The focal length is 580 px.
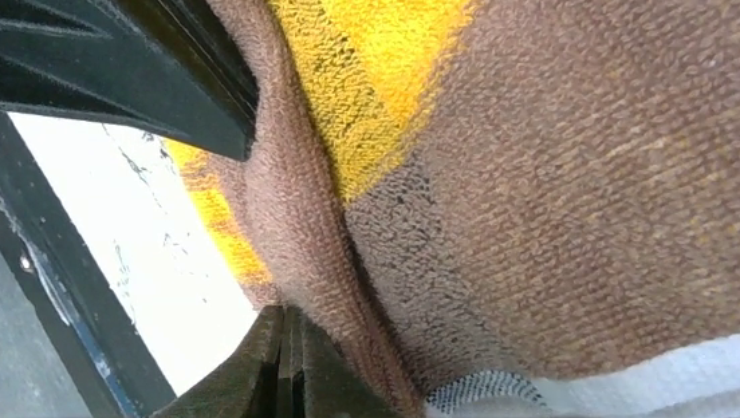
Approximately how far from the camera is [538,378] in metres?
0.103

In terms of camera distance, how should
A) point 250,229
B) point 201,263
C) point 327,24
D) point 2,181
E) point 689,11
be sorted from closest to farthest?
point 689,11 → point 327,24 → point 250,229 → point 201,263 → point 2,181

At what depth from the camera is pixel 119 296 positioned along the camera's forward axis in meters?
0.252

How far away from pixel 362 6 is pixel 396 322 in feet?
0.202

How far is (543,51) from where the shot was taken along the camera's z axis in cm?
8.1

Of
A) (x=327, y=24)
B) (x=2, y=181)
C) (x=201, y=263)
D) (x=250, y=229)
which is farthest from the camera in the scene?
(x=2, y=181)

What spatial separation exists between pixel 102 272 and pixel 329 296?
180mm

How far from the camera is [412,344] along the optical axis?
12.1cm

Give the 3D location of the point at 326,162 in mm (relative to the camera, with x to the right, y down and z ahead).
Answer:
(-9, -9, 119)

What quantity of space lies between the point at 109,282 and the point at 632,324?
23.1 centimetres

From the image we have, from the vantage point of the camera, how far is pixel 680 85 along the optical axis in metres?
0.073

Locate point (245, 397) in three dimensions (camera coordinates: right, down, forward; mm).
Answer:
(-18, 28, 83)

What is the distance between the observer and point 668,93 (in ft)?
0.242

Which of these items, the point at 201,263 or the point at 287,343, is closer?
the point at 287,343

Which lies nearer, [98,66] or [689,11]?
[689,11]

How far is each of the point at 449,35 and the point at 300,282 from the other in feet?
0.204

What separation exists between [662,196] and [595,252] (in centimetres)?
1.2

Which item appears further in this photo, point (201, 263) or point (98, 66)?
point (201, 263)

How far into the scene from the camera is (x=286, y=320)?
0.415ft

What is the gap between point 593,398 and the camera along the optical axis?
98 mm

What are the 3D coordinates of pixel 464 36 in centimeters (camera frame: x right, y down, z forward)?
(1.4, -2.5, 8.9)

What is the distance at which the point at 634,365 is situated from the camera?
89mm
